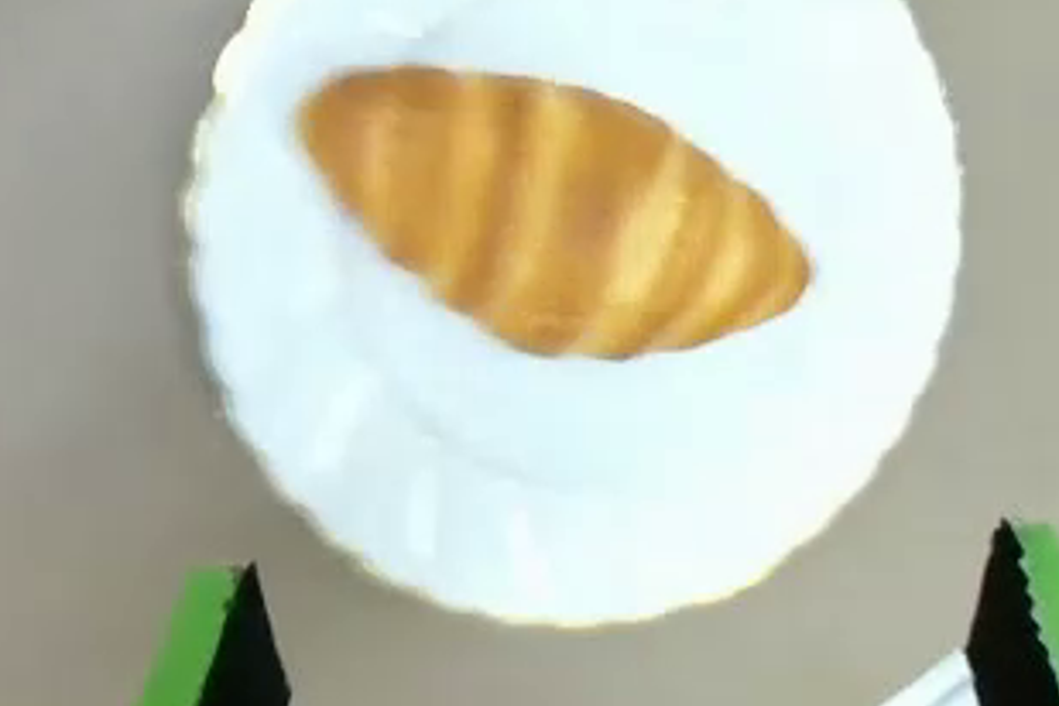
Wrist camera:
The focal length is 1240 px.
the golden-brown ridged croissant width estimate (millimeters)	66
est. distance the golden-brown ridged croissant at (553, 214) to the round white plate at (803, 402) (millimeters)	109
closer to viewer the round white plate vs the golden-brown ridged croissant	golden-brown ridged croissant
